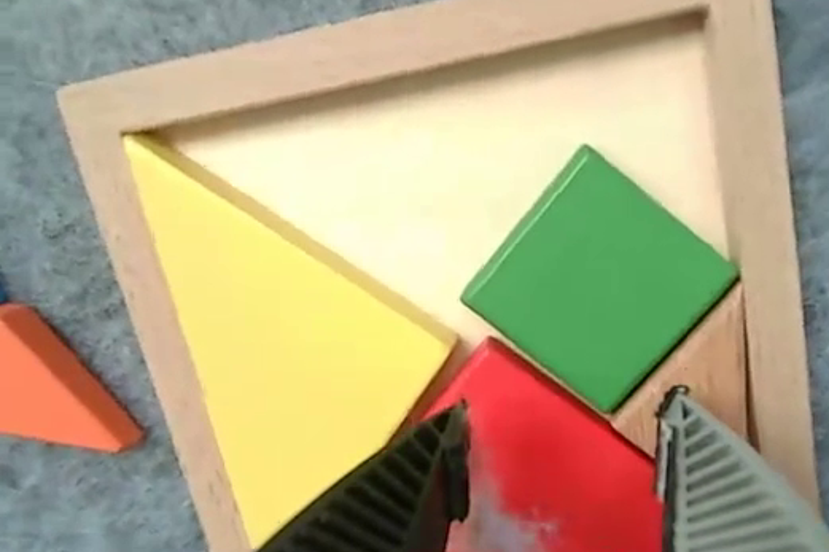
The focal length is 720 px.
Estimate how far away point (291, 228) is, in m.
0.13
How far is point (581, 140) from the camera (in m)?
0.13
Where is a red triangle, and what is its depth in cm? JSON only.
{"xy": [564, 501], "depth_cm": 13.6}
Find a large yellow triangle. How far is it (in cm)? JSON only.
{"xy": [312, 360], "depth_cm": 13.1}
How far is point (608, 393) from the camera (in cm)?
13.1
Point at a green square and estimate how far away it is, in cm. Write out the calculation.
Location: (599, 279)
Edges: (520, 219), (673, 344)
Span in the image = √((673 - 520)² + (344 - 219)²) = 198 px
True span ≈ 3.5 cm
Distance from the camera = focal length · true span / span in the image = 720 · 3.5 / 198 = 12.7 cm
